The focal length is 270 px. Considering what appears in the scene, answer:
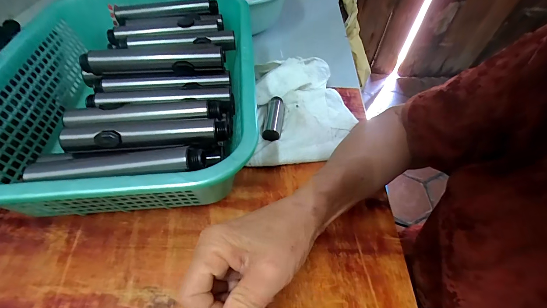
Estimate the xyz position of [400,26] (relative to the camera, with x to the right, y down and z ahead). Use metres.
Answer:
(0.838, -0.846, 1.761)

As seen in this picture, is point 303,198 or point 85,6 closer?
point 303,198

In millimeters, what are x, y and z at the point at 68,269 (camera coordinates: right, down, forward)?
(-207, 116, 267)

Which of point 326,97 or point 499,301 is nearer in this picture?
point 499,301

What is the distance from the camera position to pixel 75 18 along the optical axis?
415 mm

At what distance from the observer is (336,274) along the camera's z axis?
27.5 cm

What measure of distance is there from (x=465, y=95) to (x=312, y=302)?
0.24 m

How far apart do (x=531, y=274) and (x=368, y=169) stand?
134 millimetres

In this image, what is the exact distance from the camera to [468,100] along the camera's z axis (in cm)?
24.6

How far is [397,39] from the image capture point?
180.1cm

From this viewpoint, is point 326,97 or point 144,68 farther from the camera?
point 326,97

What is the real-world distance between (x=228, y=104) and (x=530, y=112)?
258mm

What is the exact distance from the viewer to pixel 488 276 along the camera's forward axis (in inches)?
7.54

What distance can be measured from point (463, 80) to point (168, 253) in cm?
34.8

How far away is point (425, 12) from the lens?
159.4 cm

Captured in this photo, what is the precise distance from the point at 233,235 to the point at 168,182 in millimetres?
73

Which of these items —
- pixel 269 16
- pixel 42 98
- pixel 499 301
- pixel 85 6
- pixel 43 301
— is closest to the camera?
pixel 499 301

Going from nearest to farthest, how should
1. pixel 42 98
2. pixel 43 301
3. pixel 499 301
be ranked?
pixel 499 301 → pixel 43 301 → pixel 42 98

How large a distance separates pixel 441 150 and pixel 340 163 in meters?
0.11

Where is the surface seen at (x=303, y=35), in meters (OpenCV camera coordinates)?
(0.098, -0.391, 0.878)

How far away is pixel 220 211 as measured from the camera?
312 mm

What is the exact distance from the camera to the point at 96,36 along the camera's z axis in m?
0.45

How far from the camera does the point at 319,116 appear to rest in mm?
403
